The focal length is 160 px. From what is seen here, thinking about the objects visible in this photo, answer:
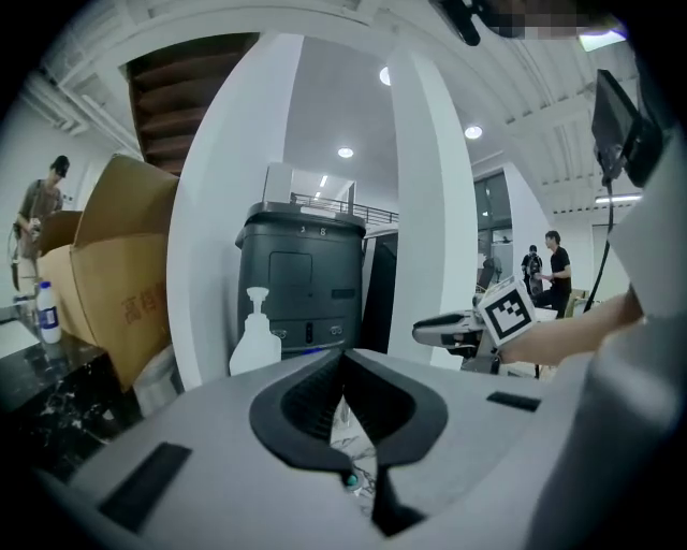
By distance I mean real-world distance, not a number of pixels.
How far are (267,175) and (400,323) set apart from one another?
175.5cm

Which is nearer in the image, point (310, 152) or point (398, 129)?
point (398, 129)

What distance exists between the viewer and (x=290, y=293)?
0.584m

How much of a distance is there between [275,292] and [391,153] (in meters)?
5.841

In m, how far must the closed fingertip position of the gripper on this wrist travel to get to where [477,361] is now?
0.214

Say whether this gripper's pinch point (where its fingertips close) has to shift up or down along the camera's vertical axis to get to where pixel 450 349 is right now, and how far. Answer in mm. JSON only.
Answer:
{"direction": "down", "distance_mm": 92}

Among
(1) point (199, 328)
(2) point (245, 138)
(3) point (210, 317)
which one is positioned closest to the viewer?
(1) point (199, 328)

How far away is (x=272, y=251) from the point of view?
0.558m

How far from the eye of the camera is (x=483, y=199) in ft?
13.656

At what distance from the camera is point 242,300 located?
585 millimetres

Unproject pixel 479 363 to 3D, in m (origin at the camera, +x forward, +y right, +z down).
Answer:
(0.176, 0.199, 0.134)

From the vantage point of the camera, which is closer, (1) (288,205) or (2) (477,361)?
(2) (477,361)

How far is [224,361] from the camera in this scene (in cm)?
66.3

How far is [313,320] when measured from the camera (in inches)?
24.47

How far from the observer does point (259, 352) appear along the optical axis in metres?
0.198

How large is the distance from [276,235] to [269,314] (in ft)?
0.956

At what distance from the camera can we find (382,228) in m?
1.010

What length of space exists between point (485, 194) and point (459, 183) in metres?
6.152

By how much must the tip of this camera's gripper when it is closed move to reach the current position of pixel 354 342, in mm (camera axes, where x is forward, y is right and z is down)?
(598, 45, 268)

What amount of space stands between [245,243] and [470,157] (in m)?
6.301

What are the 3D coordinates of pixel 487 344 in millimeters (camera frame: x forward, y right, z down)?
(167, 199, 99)

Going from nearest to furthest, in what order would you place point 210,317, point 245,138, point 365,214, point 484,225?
point 210,317
point 245,138
point 484,225
point 365,214

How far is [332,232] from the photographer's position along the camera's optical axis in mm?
644

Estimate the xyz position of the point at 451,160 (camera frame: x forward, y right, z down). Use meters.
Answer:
(0.436, 0.378, -0.392)

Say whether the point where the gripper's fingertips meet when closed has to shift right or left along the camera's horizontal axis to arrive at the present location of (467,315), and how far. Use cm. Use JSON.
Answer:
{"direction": "right", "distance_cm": 20.5}

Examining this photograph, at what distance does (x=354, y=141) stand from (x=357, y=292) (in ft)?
17.276
